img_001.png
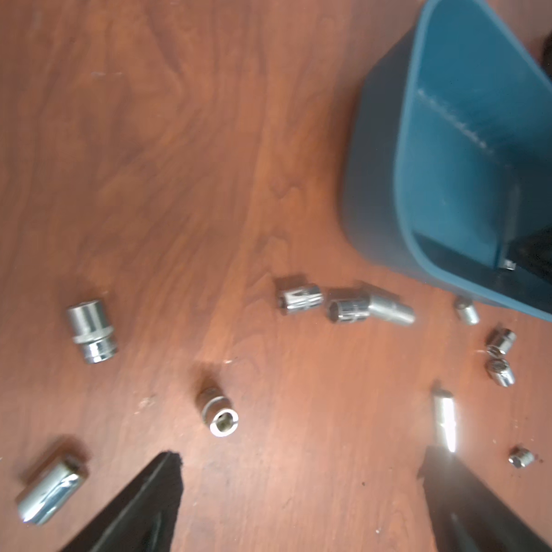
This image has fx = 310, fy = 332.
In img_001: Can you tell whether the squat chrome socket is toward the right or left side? Left.
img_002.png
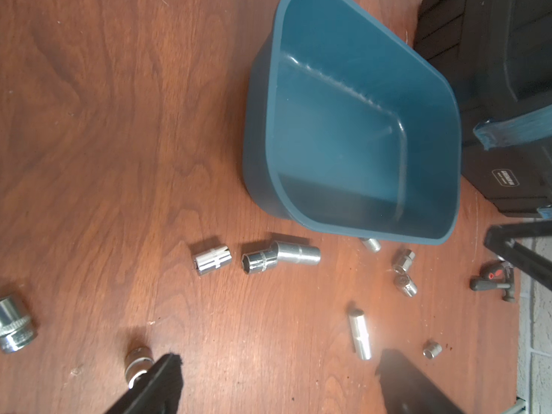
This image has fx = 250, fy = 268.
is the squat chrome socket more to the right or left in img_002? Left.
